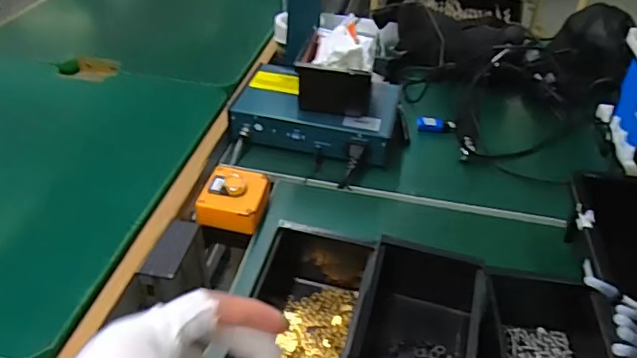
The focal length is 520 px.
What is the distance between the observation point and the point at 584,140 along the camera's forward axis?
0.787 metres

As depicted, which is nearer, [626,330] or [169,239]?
[626,330]

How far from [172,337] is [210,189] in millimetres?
397

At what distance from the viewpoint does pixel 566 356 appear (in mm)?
512

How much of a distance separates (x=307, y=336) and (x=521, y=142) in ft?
1.926

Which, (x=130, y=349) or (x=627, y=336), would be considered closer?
(x=130, y=349)

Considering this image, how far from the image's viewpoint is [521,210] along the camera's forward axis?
2.332 ft

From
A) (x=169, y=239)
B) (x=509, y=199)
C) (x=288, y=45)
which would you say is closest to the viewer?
(x=169, y=239)

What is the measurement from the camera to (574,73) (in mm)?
886

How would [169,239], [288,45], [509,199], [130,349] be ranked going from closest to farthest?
1. [130,349]
2. [169,239]
3. [509,199]
4. [288,45]

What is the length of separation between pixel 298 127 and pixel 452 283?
305 millimetres

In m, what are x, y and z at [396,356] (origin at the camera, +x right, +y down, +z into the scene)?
(0.076, 0.172, 0.505)

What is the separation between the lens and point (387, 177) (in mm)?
721

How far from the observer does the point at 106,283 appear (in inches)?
20.50

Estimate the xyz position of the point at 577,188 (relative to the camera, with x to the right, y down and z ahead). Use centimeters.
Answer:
(30.4, 1.2, 60.8)

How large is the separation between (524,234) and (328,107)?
1.013 feet

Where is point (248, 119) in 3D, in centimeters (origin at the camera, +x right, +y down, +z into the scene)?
(-10.0, -8.5, 73.9)

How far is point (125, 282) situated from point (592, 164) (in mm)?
647

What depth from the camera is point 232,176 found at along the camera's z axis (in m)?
0.642

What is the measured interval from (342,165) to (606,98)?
0.478m

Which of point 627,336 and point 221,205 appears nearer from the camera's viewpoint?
point 627,336

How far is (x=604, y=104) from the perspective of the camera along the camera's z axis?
2.813 ft

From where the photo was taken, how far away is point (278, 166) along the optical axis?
738 mm
